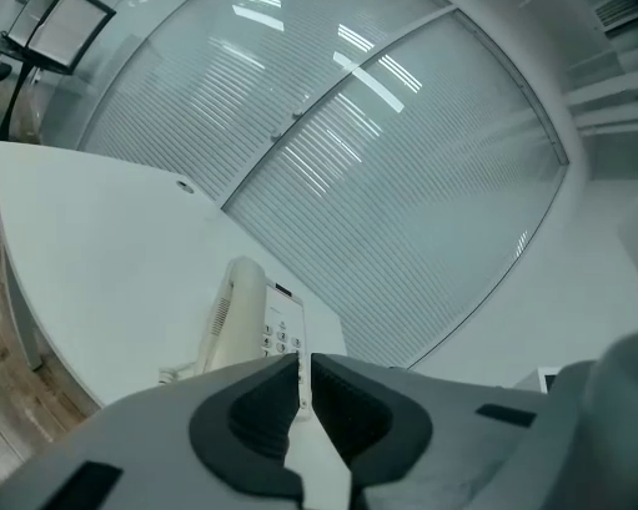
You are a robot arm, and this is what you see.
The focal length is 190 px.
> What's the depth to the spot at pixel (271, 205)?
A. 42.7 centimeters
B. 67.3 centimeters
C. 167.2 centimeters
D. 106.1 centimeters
B
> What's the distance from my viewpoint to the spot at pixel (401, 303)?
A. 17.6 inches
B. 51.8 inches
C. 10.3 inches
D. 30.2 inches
D
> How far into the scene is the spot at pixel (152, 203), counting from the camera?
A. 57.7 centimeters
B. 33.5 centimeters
B
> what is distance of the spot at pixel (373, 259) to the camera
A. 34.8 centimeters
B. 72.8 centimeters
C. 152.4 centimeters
B
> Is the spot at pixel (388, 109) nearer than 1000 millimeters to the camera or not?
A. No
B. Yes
B
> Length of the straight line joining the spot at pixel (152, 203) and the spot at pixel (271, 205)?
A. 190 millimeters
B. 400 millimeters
B
